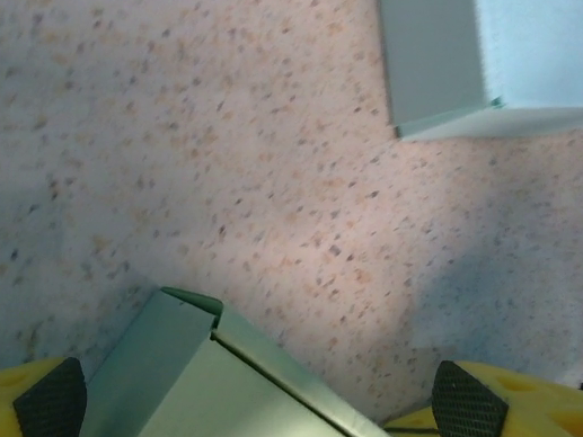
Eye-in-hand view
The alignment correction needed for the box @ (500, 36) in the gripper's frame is 7.5 centimeters to the right and 6.2 centimeters up.
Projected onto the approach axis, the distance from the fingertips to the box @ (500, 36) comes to 8.3 centimeters.
